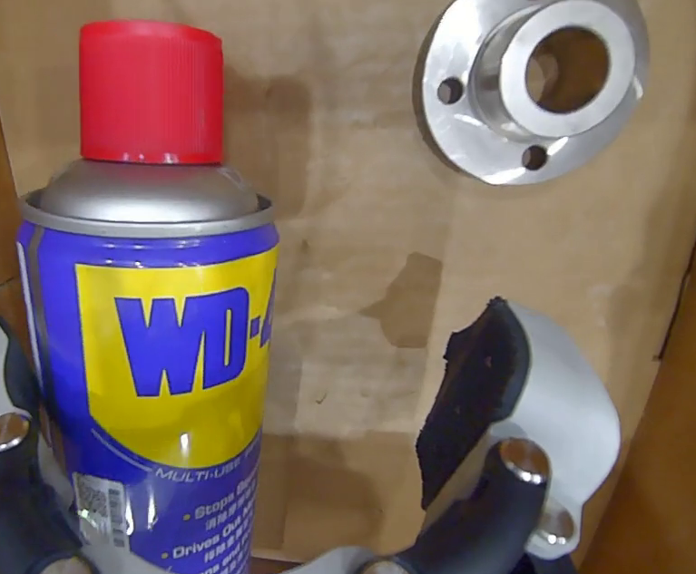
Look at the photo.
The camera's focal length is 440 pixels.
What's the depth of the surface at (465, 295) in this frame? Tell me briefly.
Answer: 148 mm, roughly.
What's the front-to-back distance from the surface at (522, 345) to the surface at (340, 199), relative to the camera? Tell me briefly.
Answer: Roughly 43 mm.
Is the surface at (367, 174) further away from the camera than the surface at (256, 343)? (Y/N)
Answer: Y.
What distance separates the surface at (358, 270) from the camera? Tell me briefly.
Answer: I'd say 143 mm.
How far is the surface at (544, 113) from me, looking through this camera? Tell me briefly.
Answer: About 110 mm from the camera.
